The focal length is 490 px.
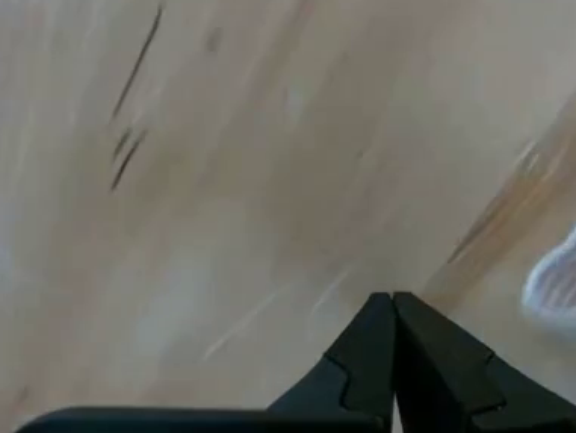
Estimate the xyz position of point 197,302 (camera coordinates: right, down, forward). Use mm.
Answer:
(-20, 19, 113)

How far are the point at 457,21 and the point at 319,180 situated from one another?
0.131ft

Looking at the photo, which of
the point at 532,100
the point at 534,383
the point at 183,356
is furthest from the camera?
the point at 183,356

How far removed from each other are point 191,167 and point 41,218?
0.034 metres

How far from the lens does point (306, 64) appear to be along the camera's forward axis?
0.094m

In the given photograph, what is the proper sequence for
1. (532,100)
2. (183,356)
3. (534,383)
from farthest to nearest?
(183,356), (532,100), (534,383)

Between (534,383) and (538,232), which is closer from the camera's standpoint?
(534,383)

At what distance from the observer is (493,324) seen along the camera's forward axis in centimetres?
11.0

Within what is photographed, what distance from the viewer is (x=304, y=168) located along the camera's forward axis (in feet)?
0.331

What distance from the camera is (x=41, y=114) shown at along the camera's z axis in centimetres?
10.1

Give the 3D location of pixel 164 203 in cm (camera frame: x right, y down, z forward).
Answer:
(-2.5, -0.3, 10.6)

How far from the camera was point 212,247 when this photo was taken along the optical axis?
108mm

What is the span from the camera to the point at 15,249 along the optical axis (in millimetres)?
112

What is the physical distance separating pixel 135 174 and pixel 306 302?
45 mm

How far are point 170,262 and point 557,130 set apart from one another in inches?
3.39

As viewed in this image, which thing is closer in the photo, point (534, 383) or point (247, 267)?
point (534, 383)

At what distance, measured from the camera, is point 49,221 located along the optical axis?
0.357 ft

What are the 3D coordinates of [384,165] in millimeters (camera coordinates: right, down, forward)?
(20, -10, 99)

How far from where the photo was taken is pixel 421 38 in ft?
0.297

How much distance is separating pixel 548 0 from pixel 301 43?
0.046 m

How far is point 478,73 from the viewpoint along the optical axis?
9.2 cm

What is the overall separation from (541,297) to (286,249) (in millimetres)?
60

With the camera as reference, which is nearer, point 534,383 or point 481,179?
point 534,383
